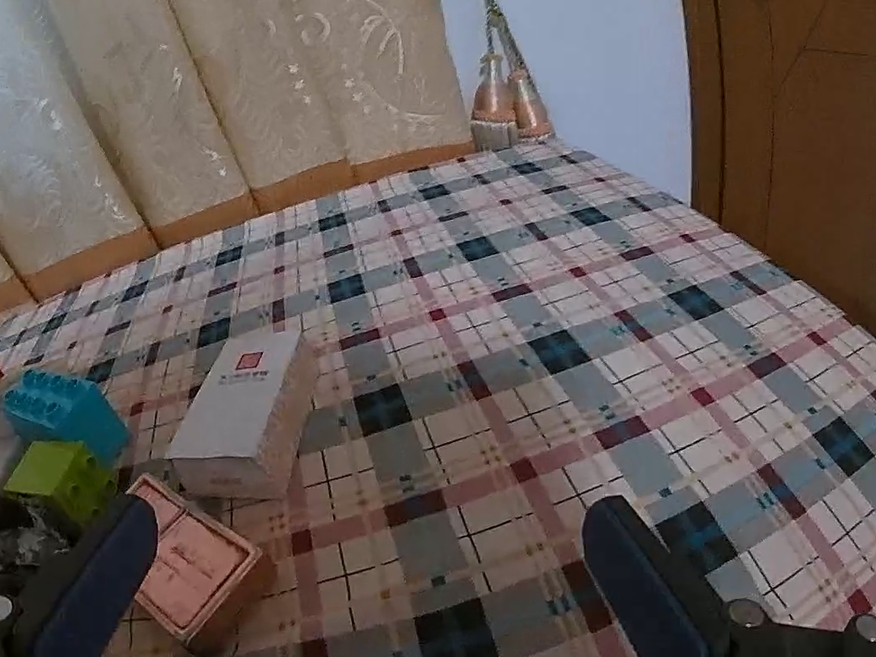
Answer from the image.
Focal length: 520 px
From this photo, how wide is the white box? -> 47 mm
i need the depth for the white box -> 186 mm
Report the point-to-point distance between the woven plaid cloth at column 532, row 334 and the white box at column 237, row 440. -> 140 mm
